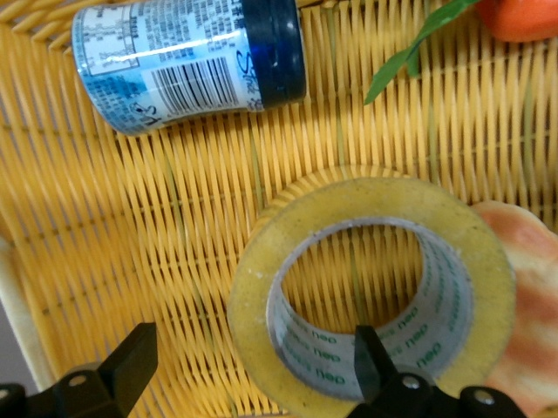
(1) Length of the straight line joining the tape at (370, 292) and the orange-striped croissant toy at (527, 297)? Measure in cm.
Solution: Between the tape at (370, 292) and the orange-striped croissant toy at (527, 297), the distance is 7.0 centimeters.
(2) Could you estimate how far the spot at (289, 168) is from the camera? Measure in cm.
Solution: The range from the camera to the spot at (289, 168) is 16.9 centimeters.
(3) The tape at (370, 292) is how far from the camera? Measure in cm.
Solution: In camera coordinates, the tape at (370, 292) has a depth of 18.3 centimeters.
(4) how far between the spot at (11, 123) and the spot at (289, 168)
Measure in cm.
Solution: The straight-line distance between the spot at (11, 123) and the spot at (289, 168) is 11.8 centimeters.
